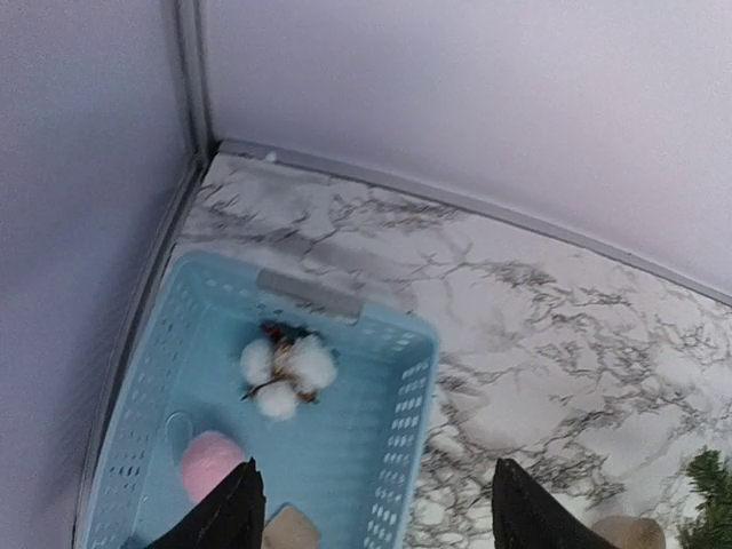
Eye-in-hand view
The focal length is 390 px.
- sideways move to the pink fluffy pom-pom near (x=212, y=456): Left 12.3 centimetres
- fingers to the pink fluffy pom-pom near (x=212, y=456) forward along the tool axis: 11.3 centimetres
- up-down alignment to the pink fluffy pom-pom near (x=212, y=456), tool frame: Down 13.8 centimetres
